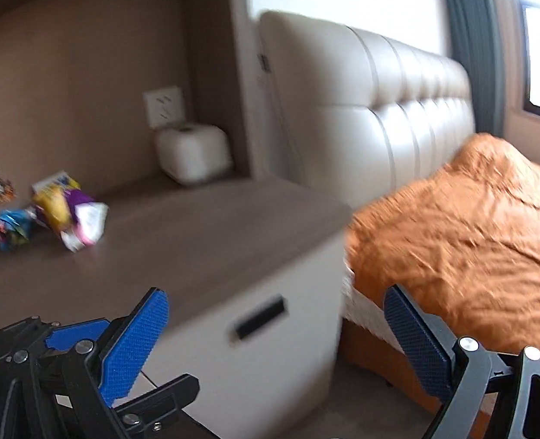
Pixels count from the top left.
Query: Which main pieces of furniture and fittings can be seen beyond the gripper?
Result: bed, padded headboard, nightstand, wall socket, curtain
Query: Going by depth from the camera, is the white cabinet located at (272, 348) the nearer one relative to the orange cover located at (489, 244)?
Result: yes
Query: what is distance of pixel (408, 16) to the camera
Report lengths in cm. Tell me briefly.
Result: It's about 93.2 cm away.
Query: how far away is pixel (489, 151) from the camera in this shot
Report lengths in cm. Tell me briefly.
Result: Depth: 104.9 cm.
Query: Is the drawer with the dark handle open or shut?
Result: shut
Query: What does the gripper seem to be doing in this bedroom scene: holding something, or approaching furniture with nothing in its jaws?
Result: approaching furniture with empty jaws
